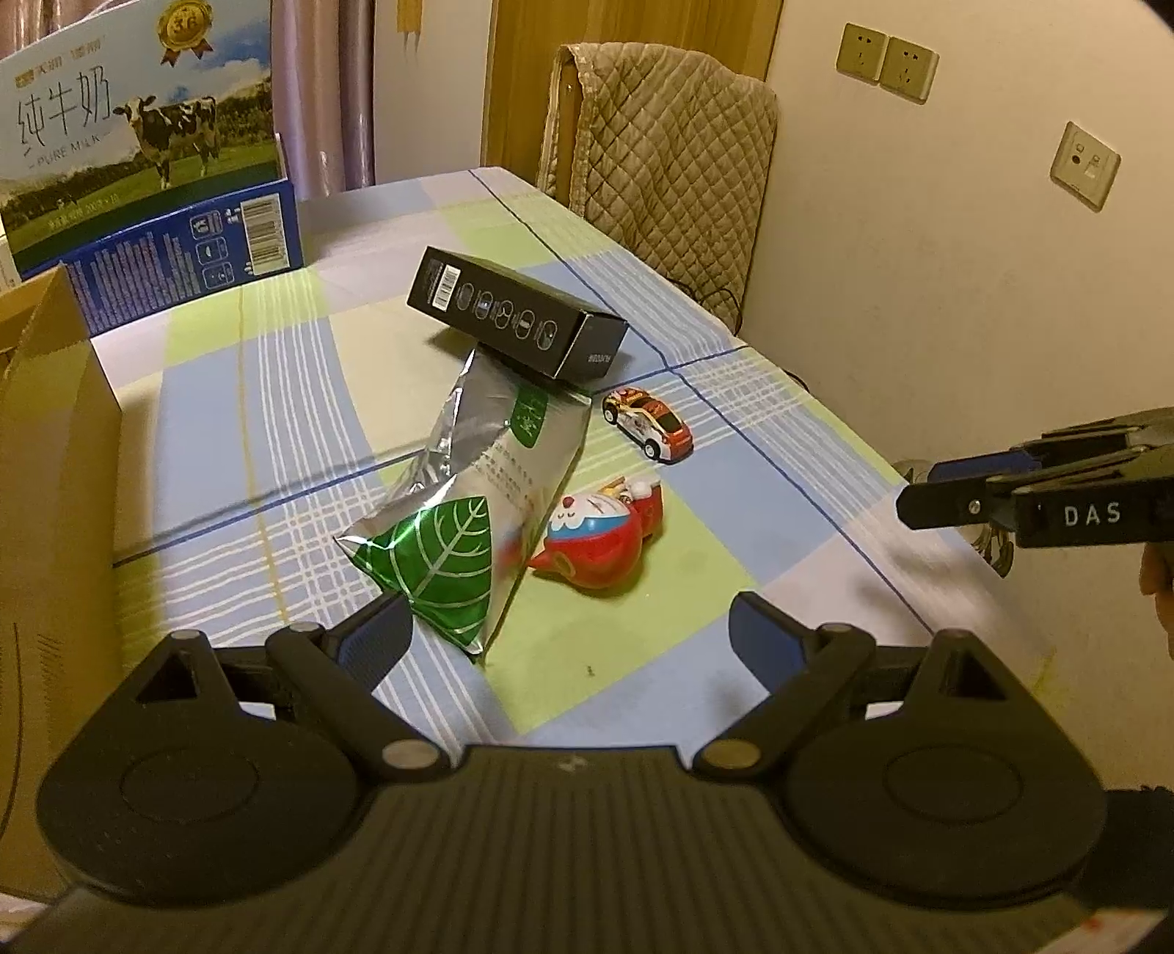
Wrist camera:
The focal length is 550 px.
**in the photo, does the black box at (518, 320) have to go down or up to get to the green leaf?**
Down

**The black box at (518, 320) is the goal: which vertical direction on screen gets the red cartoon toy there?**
Up

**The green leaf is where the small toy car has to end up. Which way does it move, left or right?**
Left

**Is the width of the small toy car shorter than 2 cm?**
No

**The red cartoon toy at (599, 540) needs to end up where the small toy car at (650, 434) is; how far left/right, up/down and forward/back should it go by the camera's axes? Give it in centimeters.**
Right 3.5 cm, up 5.2 cm and forward 9.1 cm

